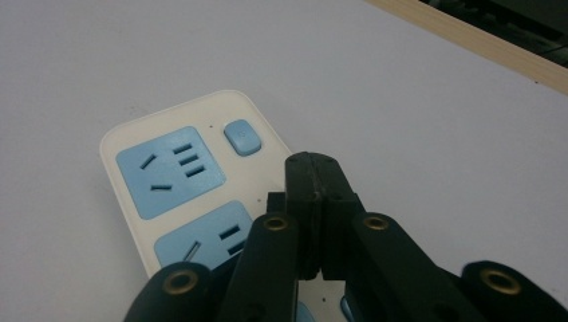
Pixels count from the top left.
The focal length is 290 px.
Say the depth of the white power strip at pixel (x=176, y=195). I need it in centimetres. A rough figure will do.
It's about 11 centimetres away.
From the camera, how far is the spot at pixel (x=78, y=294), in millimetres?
I'd estimate 114 millimetres.
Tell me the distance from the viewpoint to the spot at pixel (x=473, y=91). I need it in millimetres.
Looks like 217 millimetres.
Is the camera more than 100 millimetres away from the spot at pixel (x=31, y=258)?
Yep.
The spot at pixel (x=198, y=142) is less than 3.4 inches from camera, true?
Nope.
